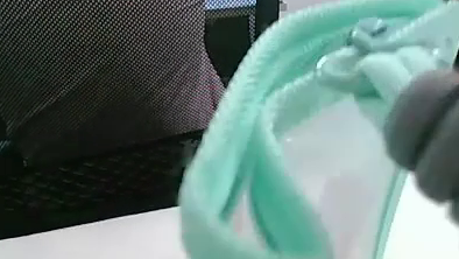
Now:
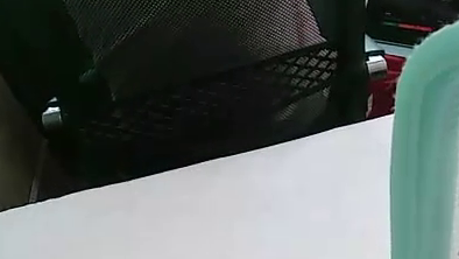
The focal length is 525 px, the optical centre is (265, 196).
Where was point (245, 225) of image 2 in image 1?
out of view
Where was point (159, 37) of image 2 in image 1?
[75, 108]
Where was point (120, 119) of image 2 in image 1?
[30, 186]
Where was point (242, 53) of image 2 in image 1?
[158, 127]
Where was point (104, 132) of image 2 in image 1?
[11, 198]
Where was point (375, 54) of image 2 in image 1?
hidden
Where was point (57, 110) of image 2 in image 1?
out of view
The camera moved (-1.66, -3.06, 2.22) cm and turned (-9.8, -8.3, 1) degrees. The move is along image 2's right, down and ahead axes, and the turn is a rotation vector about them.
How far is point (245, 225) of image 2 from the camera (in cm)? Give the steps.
Match in image 1: out of view, so can't triangulate
Depth by eye ≈ 38.2 cm
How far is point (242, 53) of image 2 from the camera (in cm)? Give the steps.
Match in image 1: (158, 127)
Lens distortion: small
Without the rotation = (158, 127) rotated by (9.8, 8.3, -1) degrees = (231, 36)
Shift in y = 36 − 53 = -17 px
Pixels from centre = 36 − 196 = -160 px
Depth = (focal length × move down − pixels from centre × move ahead) / shift = (525 × (-3.06) − (-160) × 2.22) / (-17) = (-1606.5 − (-355.2)) / (-17) = -1251.3 / (-17) = 73.6 cm
